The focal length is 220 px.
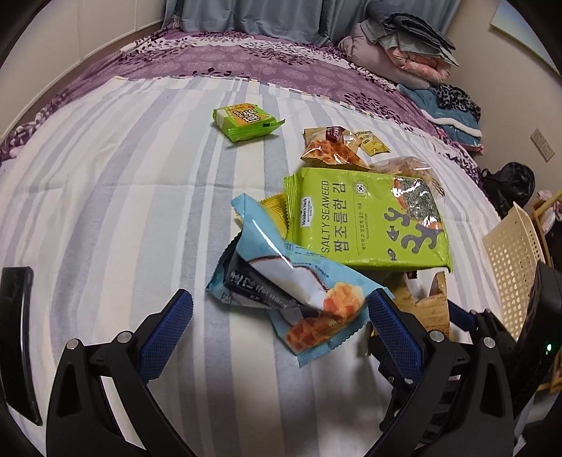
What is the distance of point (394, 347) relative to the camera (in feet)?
0.24

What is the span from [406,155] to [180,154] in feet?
1.27

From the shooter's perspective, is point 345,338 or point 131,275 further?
point 131,275

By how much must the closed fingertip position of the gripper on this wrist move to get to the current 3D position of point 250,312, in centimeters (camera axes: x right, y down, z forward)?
(-2.0, 2.5, 2.0)

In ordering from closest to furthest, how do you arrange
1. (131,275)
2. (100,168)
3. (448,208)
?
(131,275) → (100,168) → (448,208)

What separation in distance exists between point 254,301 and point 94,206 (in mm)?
185

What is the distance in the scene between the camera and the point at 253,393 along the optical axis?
119 millimetres

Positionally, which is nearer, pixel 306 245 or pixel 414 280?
pixel 306 245

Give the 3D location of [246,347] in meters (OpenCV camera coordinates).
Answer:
(-0.023, 0.083, 0.136)

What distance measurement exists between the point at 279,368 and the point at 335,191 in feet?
0.46

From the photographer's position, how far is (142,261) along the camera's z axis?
14.8 centimetres

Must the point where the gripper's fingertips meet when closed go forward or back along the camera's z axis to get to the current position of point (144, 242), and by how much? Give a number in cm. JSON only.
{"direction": "forward", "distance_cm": 2.6}

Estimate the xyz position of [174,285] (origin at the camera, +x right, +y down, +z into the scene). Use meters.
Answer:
(-0.078, 0.041, 0.147)

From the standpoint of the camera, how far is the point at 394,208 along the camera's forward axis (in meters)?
0.15

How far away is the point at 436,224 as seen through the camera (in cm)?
14.1

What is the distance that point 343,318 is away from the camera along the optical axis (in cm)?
10.9

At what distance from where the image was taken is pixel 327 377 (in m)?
0.13

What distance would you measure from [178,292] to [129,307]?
66mm

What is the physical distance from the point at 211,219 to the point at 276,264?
95 mm

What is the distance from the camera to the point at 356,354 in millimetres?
147

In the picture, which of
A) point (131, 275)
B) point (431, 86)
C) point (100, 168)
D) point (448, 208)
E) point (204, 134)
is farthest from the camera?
point (431, 86)

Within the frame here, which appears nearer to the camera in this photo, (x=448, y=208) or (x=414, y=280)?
(x=414, y=280)

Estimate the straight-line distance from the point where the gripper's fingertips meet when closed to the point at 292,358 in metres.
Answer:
0.06

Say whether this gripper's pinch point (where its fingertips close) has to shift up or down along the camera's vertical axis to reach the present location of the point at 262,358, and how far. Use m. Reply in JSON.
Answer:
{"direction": "down", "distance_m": 0.056}

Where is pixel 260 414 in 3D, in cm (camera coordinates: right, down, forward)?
(-1.3, 12.8, 11.0)

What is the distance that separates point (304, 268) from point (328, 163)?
140mm

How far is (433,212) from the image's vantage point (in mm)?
147
